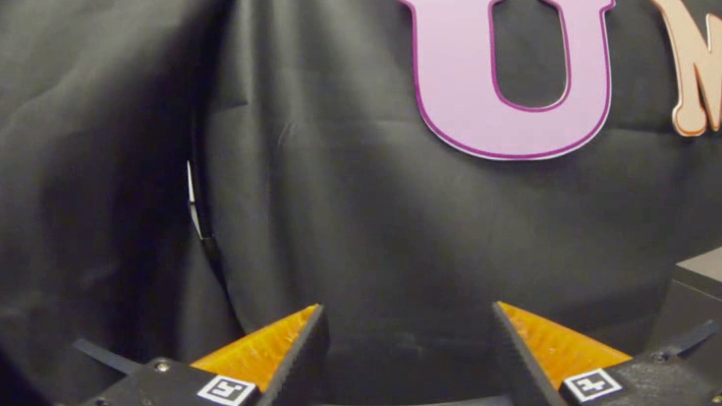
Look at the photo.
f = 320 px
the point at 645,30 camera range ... 24.7 centimetres.
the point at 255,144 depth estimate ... 33.8 centimetres.
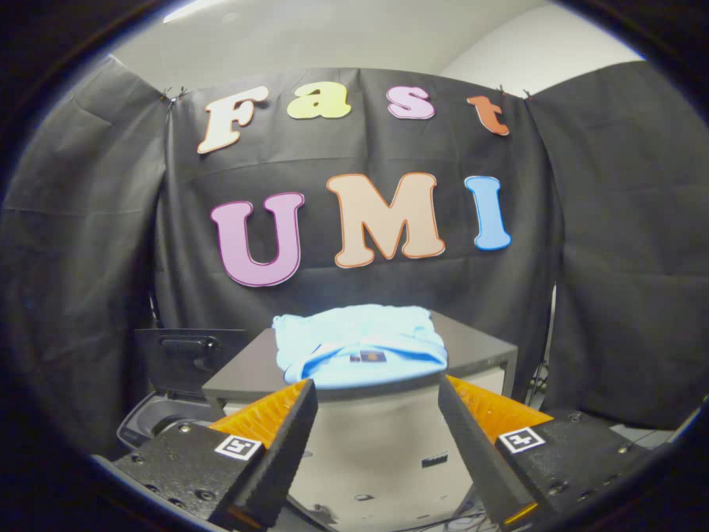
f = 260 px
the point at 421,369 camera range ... 23.3 centimetres.
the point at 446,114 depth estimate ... 84.2 centimetres.
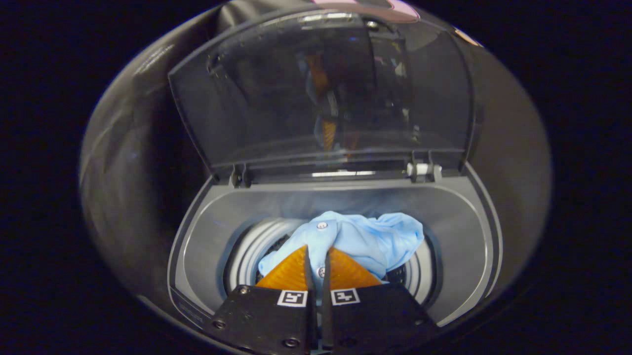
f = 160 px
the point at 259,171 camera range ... 23.0 centimetres.
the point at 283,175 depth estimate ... 22.9 centimetres.
